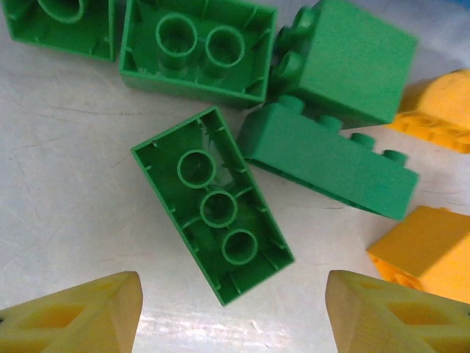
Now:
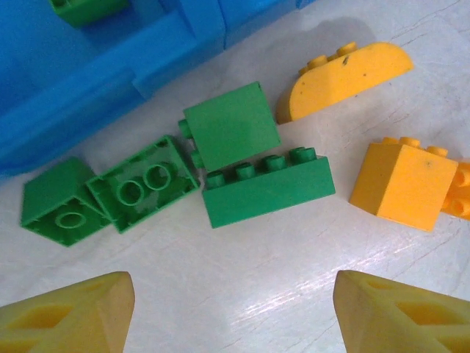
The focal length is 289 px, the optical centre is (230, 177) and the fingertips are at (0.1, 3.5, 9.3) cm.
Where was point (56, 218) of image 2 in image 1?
out of view
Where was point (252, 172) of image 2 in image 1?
[338, 128]
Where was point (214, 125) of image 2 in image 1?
[353, 39]
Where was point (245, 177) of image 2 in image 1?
[328, 127]
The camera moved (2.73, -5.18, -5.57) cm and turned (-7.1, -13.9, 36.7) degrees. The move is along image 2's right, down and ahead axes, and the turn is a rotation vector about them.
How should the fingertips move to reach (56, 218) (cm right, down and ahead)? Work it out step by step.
Same point in image 1: out of view, so can't triangulate
Estimated depth ~ 14.6 cm
Right of the camera = (x - centre x) * depth / focal length = (56 - 230) * 14.6 / 289 = -8.8 cm
Down from the camera = (y - centre y) * depth / focal length = (218 - 177) * 14.6 / 289 = 2.1 cm
From the fingertips = (right, down, depth) - fingertips = (-8.8, 2.1, 14.6) - (0.1, 3.5, 9.3) = (-8.9, -1.4, 5.3) cm
Between the fingers? no
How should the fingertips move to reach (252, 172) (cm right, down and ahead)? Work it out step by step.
Same point in image 1: (338, 128)
Lens distortion: small
With the camera's turn undone = (338, 128) rotated by (7.1, 13.9, -36.7) degrees = (355, -4)
Parallax in y = -4 - 172 = -176 px
Pixels from centre = -4 - 177 = -181 px
Depth = (focal length * move down - pixels from centre * move ahead) / parallax = (289 * (-5.18) - (-181) * (-5.57)) / (-176) = (-1497.02 - 1008.17) / (-176) = -2505.19 / (-176) = 14.2 cm
Right of the camera = (x - centre x) * depth / focal length = (252 - 230) * 14.2 / 289 = 1.1 cm
Down from the camera = (y - centre y) * depth / focal length = (172 - 177) * 14.2 / 289 = -0.2 cm
From the fingertips = (right, down, depth) - fingertips = (1.1, -0.2, 14.2) - (0.1, 3.5, 9.3) = (1.0, -3.7, 4.9) cm
Between the fingers? no
